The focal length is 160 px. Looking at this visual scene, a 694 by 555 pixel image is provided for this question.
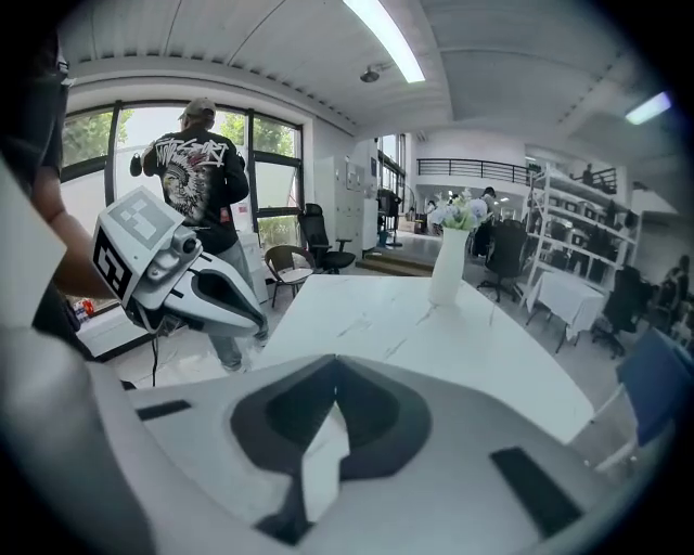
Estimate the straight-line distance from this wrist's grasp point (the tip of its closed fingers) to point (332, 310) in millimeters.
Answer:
363

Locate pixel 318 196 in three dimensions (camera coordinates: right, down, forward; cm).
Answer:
(-34.3, -129.3, 247.7)

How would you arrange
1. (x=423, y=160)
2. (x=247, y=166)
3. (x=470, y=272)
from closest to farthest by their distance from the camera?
(x=247, y=166) → (x=470, y=272) → (x=423, y=160)

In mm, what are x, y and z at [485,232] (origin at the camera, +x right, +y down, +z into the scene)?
(3281, -994, 2896)

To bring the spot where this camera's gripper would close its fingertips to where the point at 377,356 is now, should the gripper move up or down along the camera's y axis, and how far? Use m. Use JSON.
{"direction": "down", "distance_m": 0.108}

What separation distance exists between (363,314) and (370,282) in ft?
0.746

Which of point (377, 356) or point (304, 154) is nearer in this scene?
point (377, 356)

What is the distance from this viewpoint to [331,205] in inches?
93.34

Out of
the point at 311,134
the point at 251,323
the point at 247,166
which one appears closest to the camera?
the point at 251,323

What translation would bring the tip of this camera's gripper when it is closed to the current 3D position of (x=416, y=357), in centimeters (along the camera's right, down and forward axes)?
(16.5, 11.2, 19.0)

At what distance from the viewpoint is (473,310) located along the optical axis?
1.402ft

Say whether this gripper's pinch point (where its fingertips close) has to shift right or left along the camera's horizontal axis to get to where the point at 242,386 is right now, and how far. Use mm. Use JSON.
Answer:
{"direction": "left", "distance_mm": 34}

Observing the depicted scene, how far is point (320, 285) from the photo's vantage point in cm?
62.3

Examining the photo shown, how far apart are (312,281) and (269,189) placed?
2.306 m

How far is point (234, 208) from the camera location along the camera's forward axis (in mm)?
1439

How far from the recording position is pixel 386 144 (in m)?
3.925

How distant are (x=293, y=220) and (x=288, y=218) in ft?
0.333

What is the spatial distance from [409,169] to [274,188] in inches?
172.89

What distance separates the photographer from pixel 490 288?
2163 millimetres

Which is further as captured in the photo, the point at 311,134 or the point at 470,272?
the point at 470,272

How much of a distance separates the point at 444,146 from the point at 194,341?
707.0cm

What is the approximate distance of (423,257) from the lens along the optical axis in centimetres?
295.3

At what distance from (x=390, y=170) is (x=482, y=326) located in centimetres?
533.7

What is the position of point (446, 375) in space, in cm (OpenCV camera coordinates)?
(19.9, 18.5, 24.5)

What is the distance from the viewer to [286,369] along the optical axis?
7.9cm

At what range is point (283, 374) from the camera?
0.235ft

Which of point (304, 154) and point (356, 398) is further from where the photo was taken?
point (304, 154)
